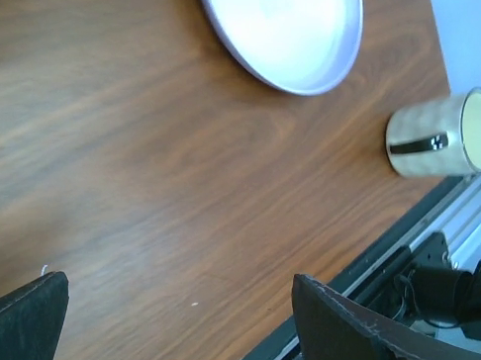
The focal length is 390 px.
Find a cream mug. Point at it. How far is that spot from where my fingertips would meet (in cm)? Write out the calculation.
Where the fingertips would meet: at (179, 283), depth ≈ 14.8 cm
Cream mug: at (441, 132), depth ≈ 39.7 cm
Forward = object depth - fingertip depth = 39.7 - 14.8 = 24.9 cm
Right of the fingertips ≈ 25.9 cm
Down from the fingertips ≈ -11.6 cm
Total distance = sqrt(forward^2 + right^2 + down^2) = sqrt(24.9^2 + 25.9^2 + (-11.6)^2) = 37.8 cm
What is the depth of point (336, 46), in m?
0.386
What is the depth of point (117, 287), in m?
0.275
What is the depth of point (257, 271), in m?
0.347
